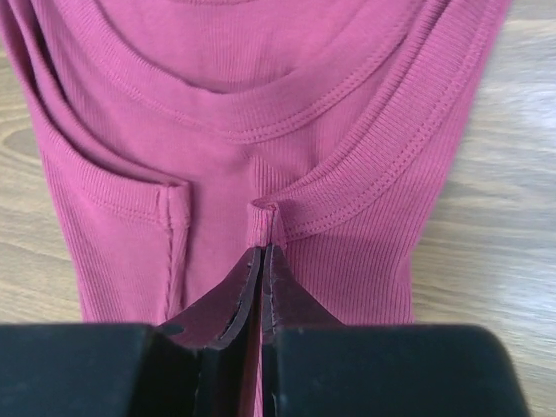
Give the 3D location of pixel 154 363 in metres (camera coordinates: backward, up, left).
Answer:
(-0.034, -0.014, 0.011)

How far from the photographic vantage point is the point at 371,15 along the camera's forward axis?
14.3 cm

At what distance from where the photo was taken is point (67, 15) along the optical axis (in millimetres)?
187

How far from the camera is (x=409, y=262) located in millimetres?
159

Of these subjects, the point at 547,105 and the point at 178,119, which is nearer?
the point at 547,105

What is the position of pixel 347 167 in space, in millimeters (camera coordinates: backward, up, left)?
(-157, 16, -27)

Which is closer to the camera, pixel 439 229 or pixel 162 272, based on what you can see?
pixel 439 229

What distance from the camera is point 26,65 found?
0.203 meters

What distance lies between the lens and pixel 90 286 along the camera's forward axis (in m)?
0.216

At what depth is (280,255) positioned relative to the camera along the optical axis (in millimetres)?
132

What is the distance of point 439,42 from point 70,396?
0.485ft

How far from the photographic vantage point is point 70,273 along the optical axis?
233 millimetres

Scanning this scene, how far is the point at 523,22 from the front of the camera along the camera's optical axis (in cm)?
13.3

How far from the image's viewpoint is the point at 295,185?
167 millimetres

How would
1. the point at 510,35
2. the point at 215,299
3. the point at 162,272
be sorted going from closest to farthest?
the point at 215,299 → the point at 510,35 → the point at 162,272

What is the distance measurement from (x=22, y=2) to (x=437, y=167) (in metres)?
0.210

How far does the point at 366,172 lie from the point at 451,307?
66 mm

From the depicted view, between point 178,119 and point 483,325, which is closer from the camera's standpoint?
point 483,325

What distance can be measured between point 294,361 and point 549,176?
14.6 centimetres

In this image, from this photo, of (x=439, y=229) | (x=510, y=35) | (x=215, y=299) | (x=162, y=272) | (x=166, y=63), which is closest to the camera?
(x=215, y=299)

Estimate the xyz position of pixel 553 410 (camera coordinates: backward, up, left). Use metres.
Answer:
(-0.155, -0.080, -0.109)

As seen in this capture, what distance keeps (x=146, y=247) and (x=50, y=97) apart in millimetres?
92

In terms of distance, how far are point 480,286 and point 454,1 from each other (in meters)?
0.105
